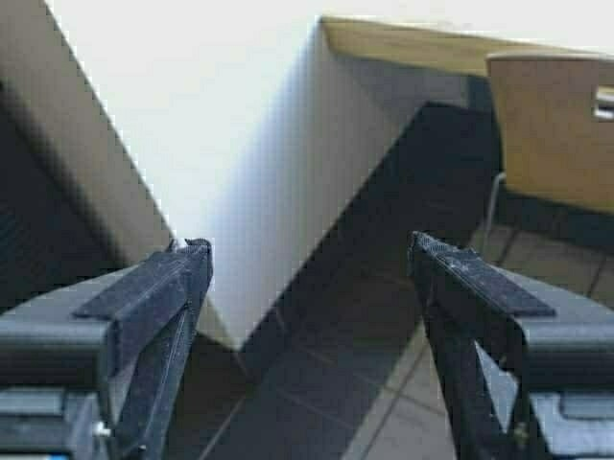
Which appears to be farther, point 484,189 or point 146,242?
point 484,189

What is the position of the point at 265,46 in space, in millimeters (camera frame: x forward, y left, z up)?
(1045, 117, 279)

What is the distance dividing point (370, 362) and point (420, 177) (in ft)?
1.95

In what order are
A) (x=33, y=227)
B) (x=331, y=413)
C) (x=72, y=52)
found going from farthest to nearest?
1. (x=331, y=413)
2. (x=33, y=227)
3. (x=72, y=52)

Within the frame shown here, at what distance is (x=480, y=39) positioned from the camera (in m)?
1.05

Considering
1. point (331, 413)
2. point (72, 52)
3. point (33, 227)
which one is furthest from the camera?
point (331, 413)

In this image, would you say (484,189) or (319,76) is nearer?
(319,76)

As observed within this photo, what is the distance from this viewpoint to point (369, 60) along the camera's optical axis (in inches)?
53.22

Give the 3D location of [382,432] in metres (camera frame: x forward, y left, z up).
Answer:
(1.341, -0.103, -0.480)

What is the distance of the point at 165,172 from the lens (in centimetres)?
94.2

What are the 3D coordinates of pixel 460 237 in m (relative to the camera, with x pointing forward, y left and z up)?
(1.638, -0.330, -0.067)

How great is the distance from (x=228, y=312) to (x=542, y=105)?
0.68 metres

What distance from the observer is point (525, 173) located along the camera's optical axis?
43.18 inches

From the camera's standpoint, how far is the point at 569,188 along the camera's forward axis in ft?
3.56

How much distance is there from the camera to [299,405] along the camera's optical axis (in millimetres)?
1413

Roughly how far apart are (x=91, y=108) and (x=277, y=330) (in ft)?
2.57

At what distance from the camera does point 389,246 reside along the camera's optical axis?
5.452 feet

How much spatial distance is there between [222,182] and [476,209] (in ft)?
2.80

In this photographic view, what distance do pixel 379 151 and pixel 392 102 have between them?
12.5cm

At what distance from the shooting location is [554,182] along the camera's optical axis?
43.07 inches

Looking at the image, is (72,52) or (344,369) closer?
(72,52)

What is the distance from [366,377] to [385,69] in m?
0.71

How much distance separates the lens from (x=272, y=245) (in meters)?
1.25
